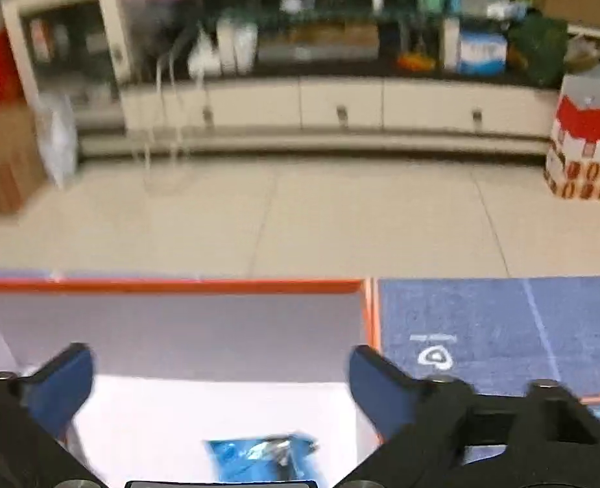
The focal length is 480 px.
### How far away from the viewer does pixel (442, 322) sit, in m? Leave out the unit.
0.392

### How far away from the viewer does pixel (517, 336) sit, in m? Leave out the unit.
0.371

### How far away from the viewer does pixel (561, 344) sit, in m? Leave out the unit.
0.359

